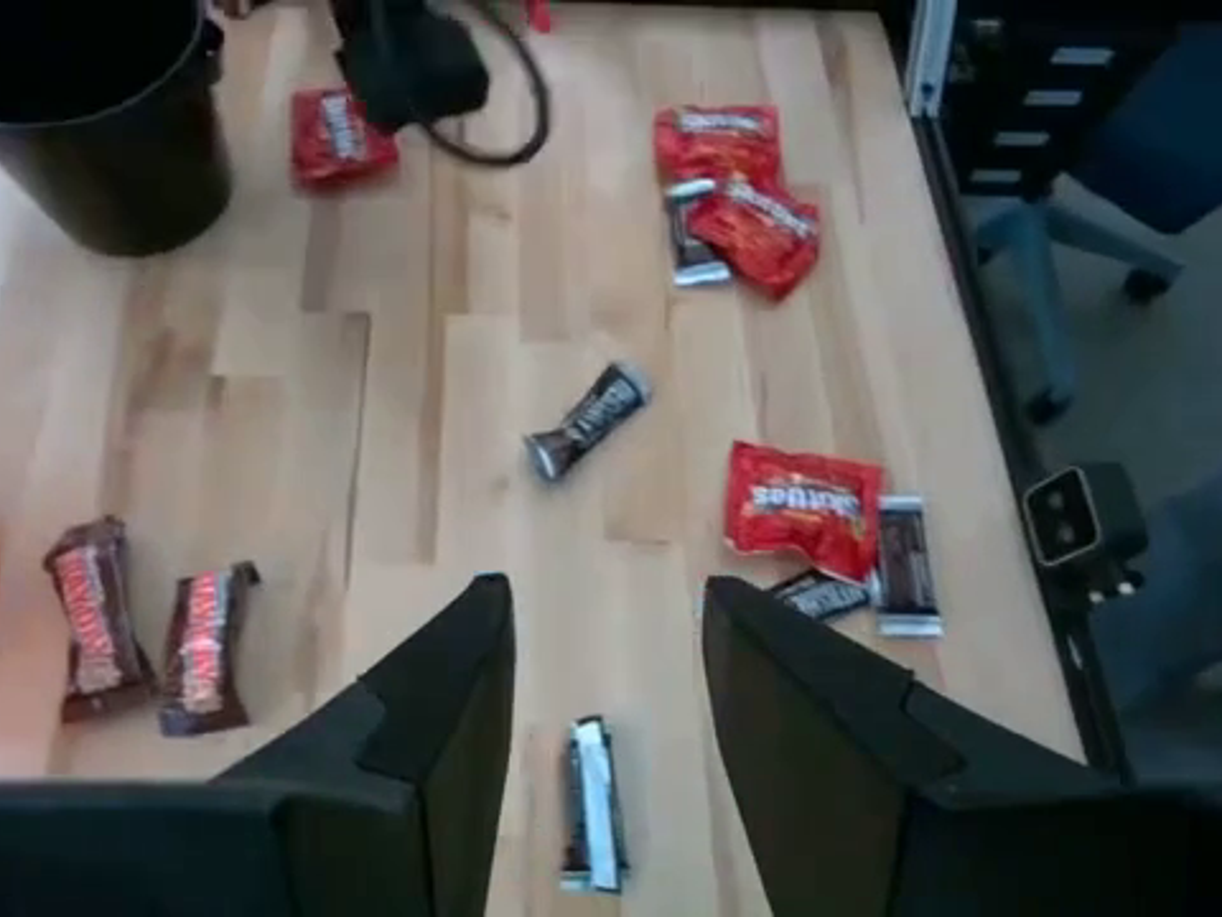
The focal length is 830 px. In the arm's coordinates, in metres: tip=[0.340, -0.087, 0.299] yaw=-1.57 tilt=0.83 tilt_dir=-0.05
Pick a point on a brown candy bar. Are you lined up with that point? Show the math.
Brown candy bar: at (204, 709)
Going straight down, the gripper lands at: (522, 816)
Gap right in the image ~ -0.147 m
Gap up in the image ~ 0.042 m
Image right, in the arm's axes = (cos(yaw), sin(yaw)) = (cos(-1.57), sin(-1.57)) = (0.001, -1.000)
Image up, in the arm's axes = (-sin(yaw), cos(yaw)) = (1.000, 0.001)
Move = gap right * image right + gap up * image up = -0.147 * (0.001, -1.000) + 0.042 * (1.000, 0.001) = (0.042, 0.147) m
Target = tip + move = (0.340, -0.087) + (0.042, 0.147) = (0.382, 0.060) m
Length of the move = sqrt(0.042**2 + 0.147**2) = 0.153 m
Lined up (within 0.02 m)? 0.153 >= 0.02, so no
